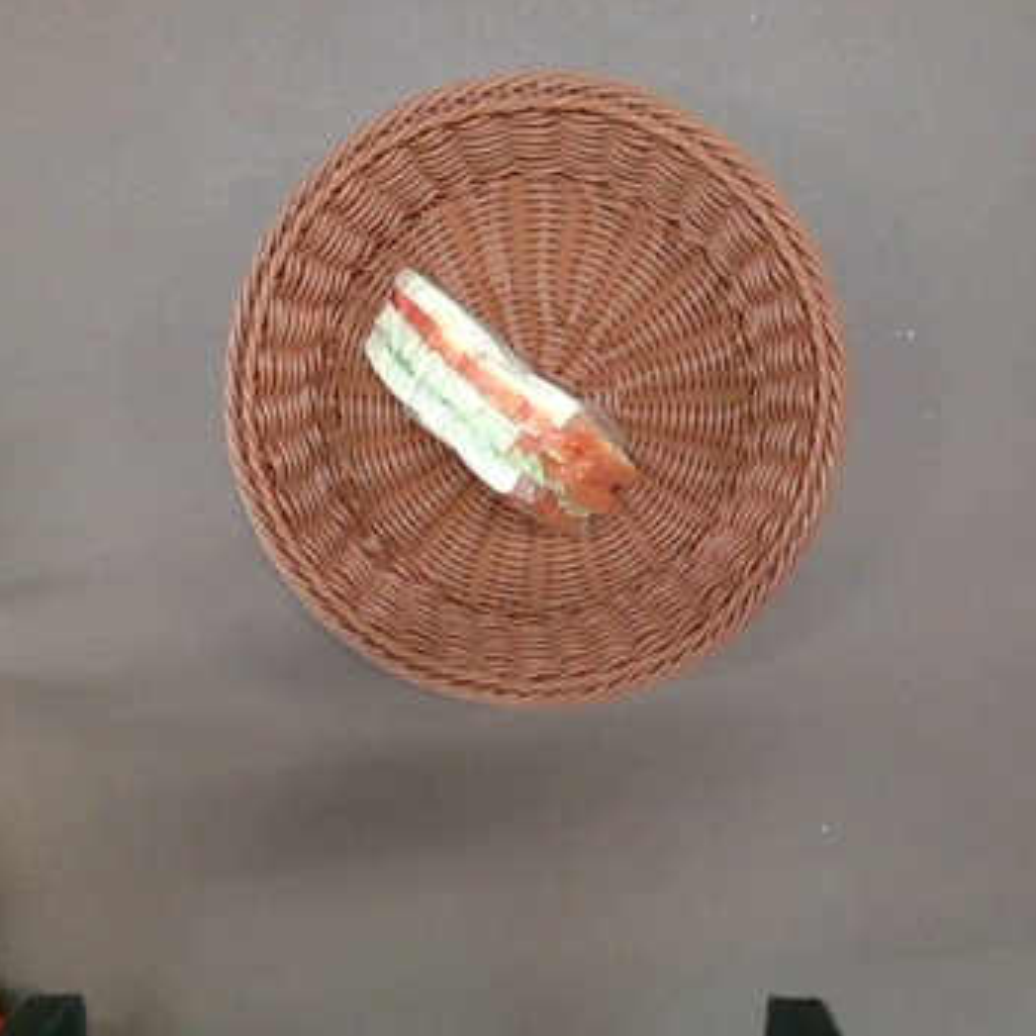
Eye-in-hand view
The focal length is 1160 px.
Between the basket located at (310,488) and the sandwich, which one has the shorter length in reality? -> The sandwich
camera frame: the location of the basket located at (310,488) relative to the sandwich located at (500,405), as left/right, up/down, forward/back distances? -> Left: 9.7 cm / down: 2.3 cm / forward: 8.6 cm
